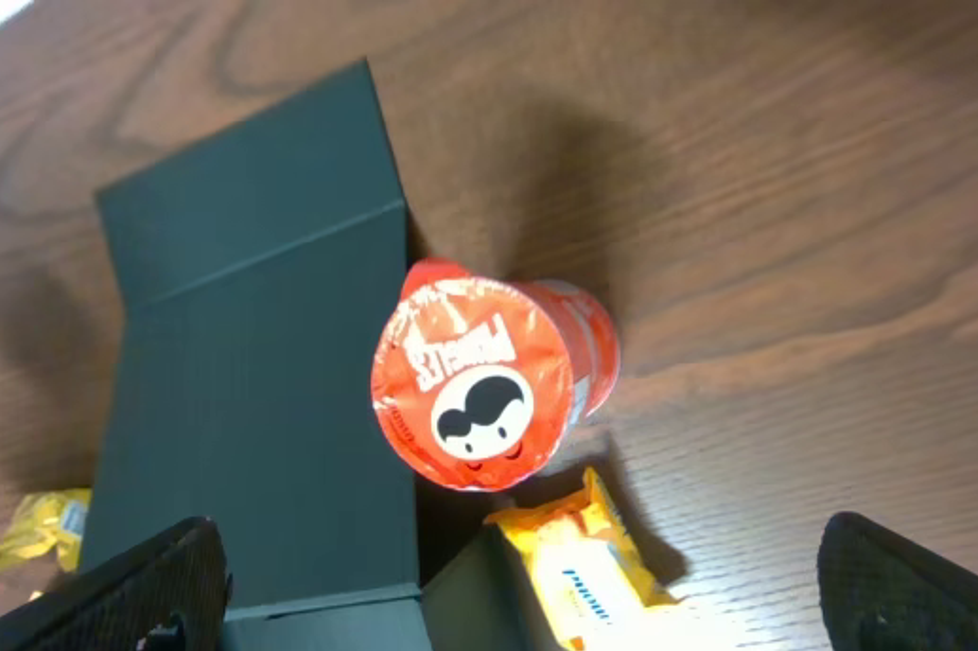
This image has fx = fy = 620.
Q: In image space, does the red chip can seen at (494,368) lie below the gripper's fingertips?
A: no
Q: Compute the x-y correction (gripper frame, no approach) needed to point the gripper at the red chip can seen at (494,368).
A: 7 millimetres left / 22 millimetres down
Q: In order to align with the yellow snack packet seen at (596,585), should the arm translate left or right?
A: right
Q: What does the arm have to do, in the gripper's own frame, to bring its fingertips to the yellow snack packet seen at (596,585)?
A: 36 millimetres right / 137 millimetres down / 126 millimetres forward
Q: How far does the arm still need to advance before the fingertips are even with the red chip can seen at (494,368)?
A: 108 millimetres
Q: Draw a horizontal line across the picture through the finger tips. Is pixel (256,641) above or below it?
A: below
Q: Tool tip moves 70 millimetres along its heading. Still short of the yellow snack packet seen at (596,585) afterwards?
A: yes
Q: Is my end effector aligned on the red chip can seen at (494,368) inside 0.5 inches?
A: no
